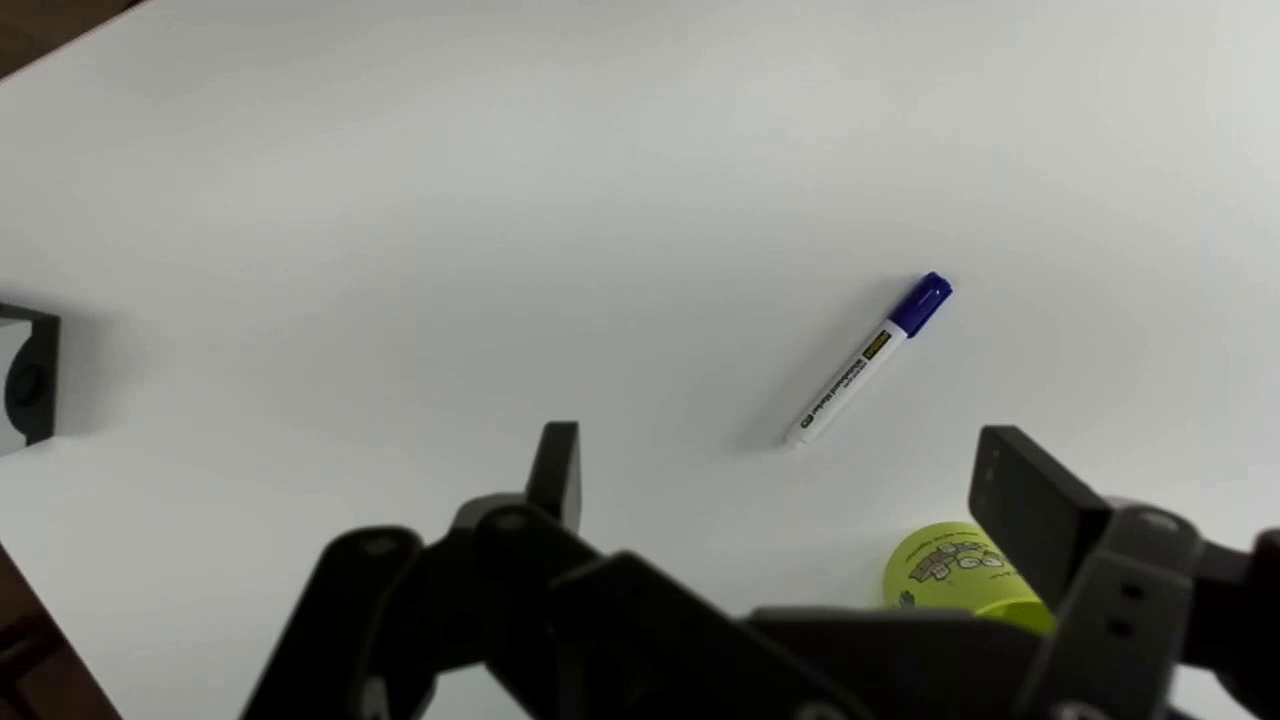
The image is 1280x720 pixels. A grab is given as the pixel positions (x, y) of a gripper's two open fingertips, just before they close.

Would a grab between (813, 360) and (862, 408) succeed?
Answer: Yes

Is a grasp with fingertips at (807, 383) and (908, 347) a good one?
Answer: No

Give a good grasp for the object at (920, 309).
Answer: [[839, 340], [887, 382]]

